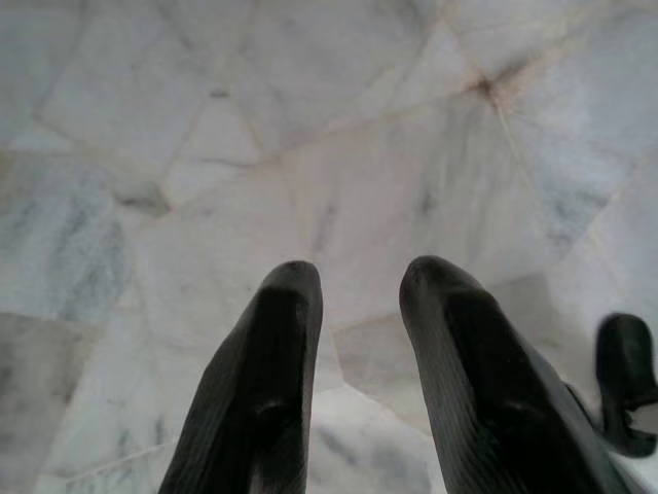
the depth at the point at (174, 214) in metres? 0.784
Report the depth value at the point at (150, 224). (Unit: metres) 0.795
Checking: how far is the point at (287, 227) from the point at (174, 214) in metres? 0.229
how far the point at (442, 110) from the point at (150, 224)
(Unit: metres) 0.563
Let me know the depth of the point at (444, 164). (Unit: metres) 0.679
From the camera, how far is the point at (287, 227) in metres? 0.718
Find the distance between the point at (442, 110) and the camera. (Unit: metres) 0.688
